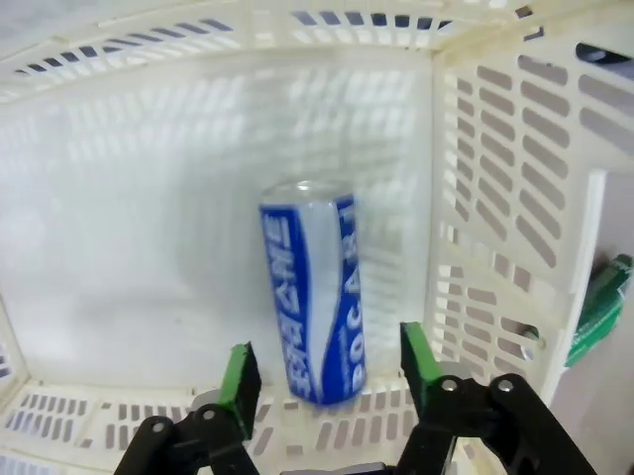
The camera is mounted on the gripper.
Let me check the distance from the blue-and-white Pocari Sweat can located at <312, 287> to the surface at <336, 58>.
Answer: It's about 13.4 centimetres.
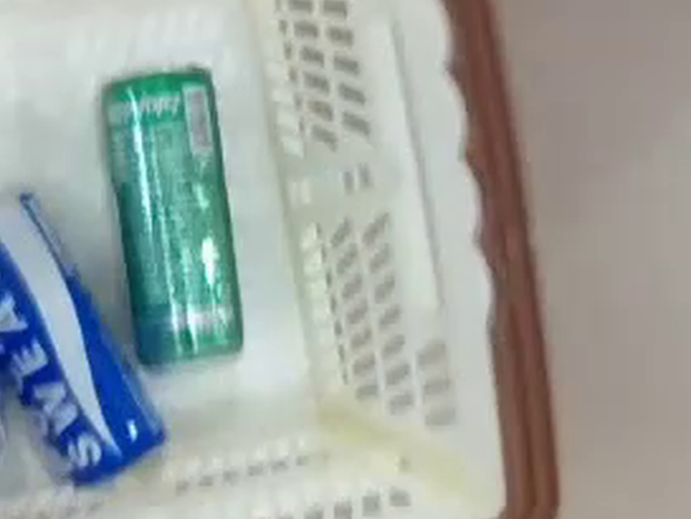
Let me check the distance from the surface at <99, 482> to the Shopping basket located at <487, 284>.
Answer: It's about 19.9 centimetres.
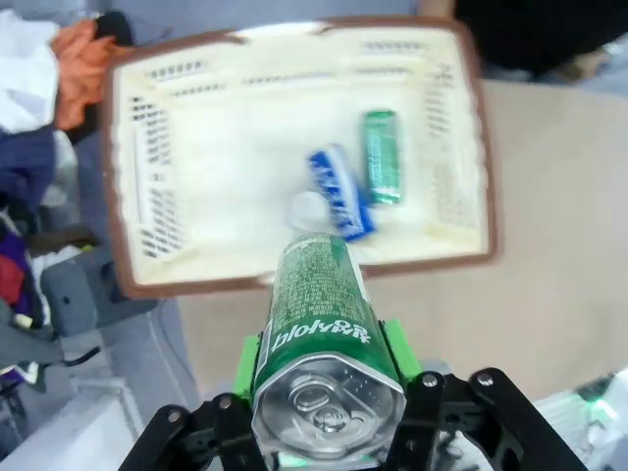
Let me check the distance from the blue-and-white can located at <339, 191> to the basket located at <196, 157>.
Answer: It's about 22.2 centimetres.
